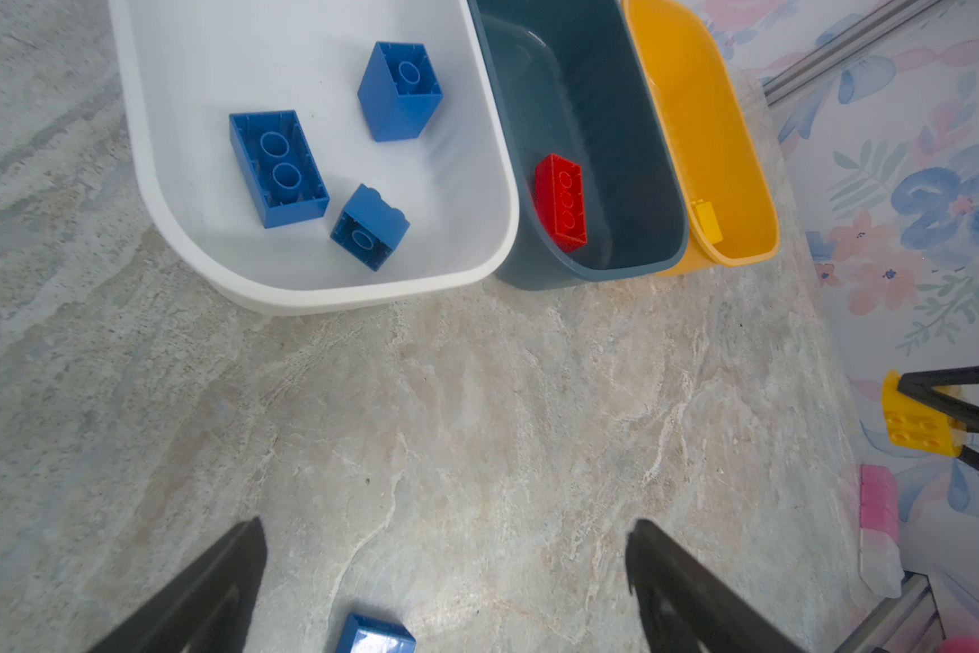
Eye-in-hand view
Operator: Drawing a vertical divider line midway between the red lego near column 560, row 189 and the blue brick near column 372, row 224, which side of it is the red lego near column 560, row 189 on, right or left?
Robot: Right
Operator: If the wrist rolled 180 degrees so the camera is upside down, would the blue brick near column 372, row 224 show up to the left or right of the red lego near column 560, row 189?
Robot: Right
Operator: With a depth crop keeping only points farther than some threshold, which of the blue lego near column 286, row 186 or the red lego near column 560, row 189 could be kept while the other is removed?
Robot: The red lego
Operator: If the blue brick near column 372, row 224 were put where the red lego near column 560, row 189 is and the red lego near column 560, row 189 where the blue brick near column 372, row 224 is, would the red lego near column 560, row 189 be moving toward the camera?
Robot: Yes
